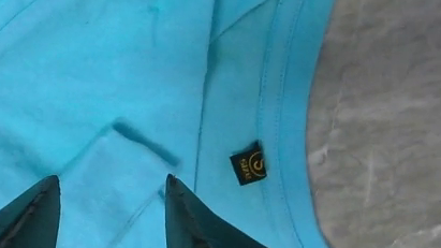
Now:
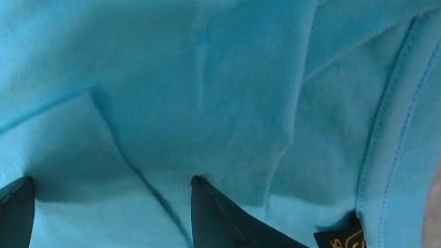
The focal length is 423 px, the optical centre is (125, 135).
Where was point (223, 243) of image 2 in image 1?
on the gripper
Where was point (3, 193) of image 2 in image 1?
on the gripper
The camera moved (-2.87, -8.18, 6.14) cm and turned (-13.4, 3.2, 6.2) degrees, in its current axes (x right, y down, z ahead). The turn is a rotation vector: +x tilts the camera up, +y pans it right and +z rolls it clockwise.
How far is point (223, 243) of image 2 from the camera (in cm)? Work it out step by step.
In image 1: it moves with the camera, so can't triangulate
Depth ~ 9.6 cm
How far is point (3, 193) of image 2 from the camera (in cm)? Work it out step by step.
In image 1: it moves with the camera, so can't triangulate
Depth ~ 12.5 cm
